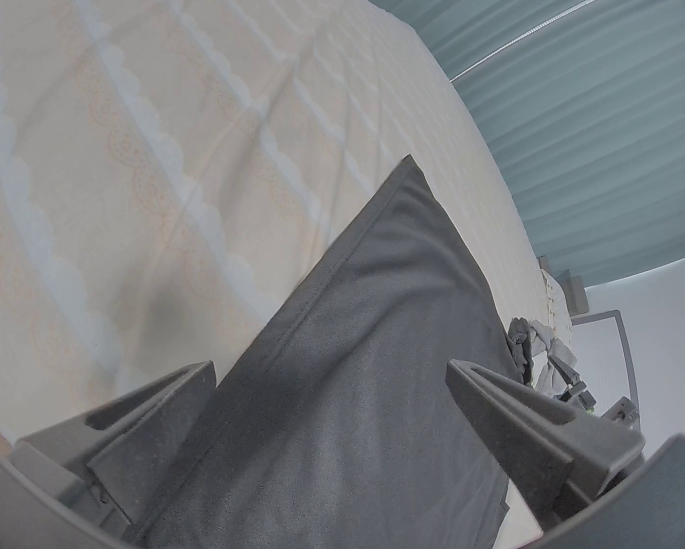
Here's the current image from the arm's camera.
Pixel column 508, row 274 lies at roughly 57.4 cm from the camera.
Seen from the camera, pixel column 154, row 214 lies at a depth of 10.1 cm.
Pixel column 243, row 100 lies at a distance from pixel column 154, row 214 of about 10.8 cm.
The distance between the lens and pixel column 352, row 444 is 15.2 cm.
